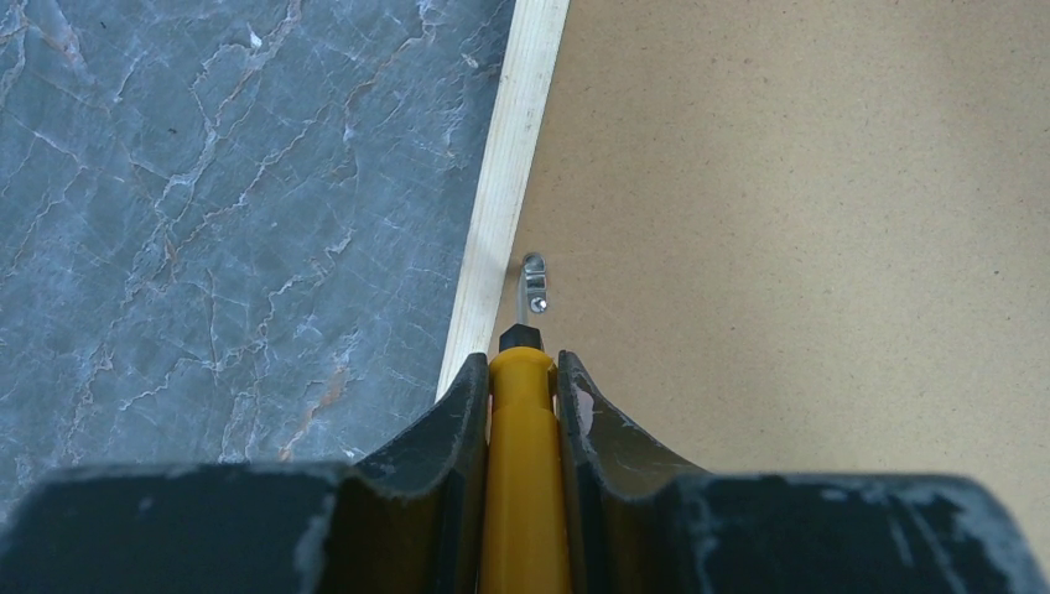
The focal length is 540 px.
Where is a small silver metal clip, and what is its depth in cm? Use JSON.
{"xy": [534, 282], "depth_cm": 20.0}
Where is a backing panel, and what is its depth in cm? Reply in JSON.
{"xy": [805, 246], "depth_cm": 19.1}
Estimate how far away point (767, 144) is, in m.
0.183
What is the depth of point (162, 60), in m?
0.197
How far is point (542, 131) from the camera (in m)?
0.190
